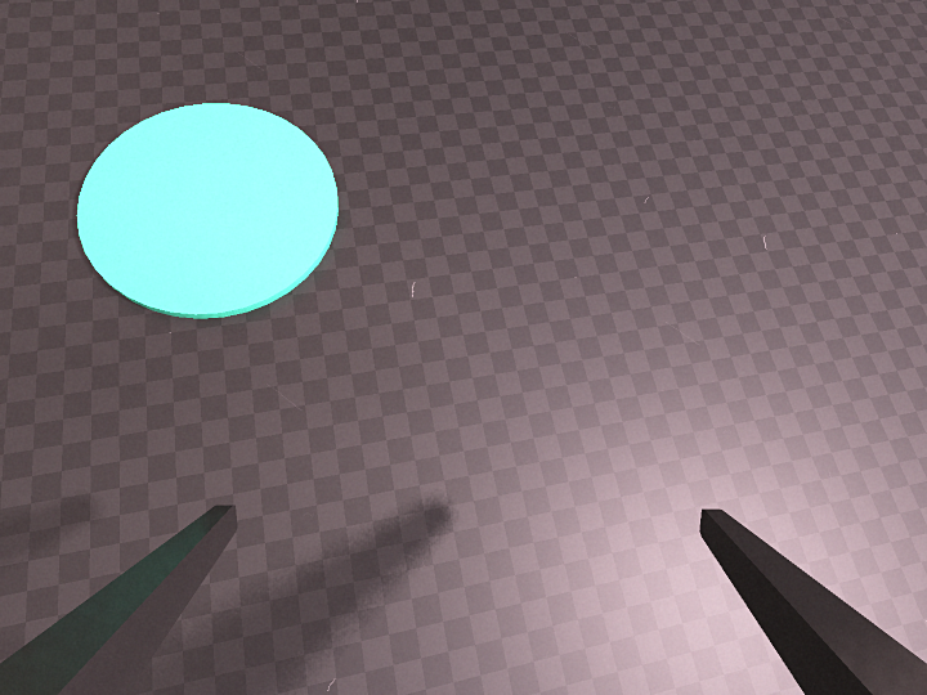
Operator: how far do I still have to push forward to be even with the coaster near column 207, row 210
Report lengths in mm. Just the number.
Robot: 109
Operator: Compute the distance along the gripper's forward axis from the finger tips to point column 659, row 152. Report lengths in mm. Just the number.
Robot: 159
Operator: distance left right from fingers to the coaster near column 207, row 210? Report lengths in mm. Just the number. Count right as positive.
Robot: -101
